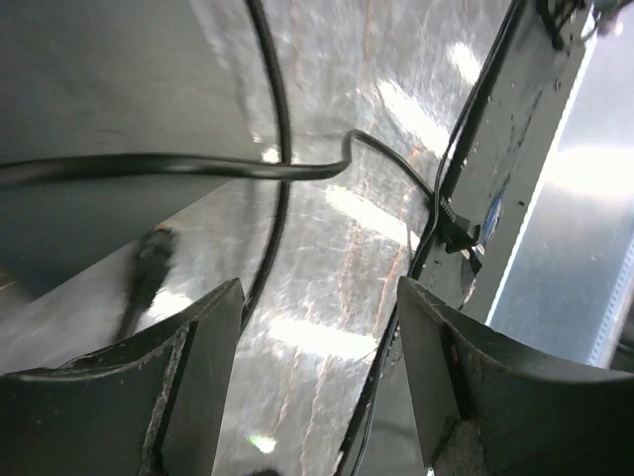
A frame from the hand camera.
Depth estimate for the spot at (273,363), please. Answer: 22.3 centimeters
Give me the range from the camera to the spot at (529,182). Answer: 35.5 centimeters
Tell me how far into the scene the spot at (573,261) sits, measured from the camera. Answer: 46.0 centimeters
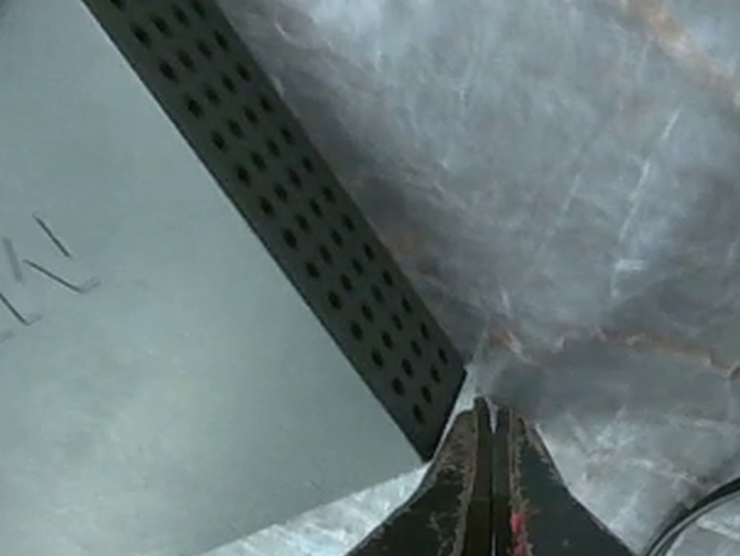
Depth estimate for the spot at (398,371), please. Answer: 13.6 centimeters
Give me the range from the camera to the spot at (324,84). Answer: 13.6 centimeters
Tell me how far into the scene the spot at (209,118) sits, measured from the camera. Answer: 12.4 centimeters
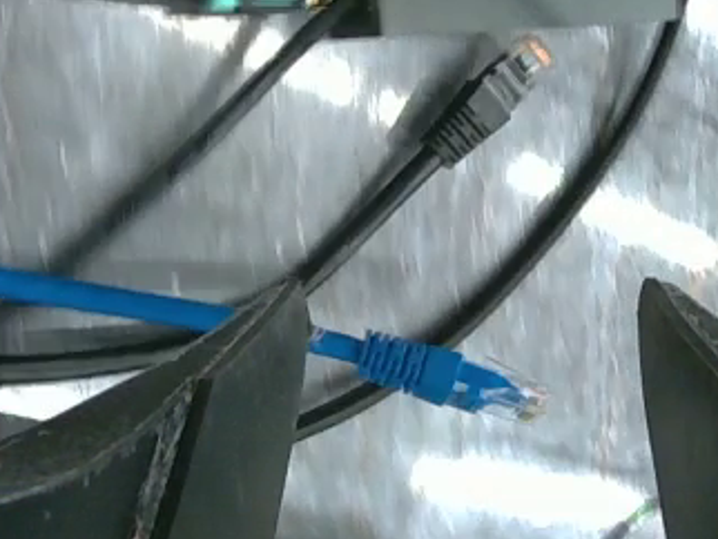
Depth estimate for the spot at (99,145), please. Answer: 19.2 centimeters
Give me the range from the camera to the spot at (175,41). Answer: 19.5 centimeters
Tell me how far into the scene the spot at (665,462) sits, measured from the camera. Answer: 12.9 centimeters
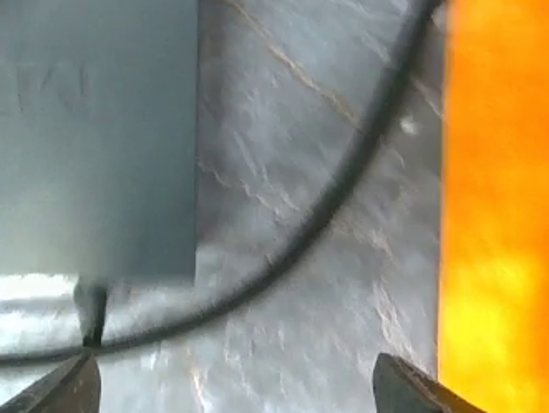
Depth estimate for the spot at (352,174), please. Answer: 19.1 centimeters
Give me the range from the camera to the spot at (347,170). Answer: 19.0 centimeters
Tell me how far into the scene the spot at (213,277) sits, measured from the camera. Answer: 19.6 centimeters
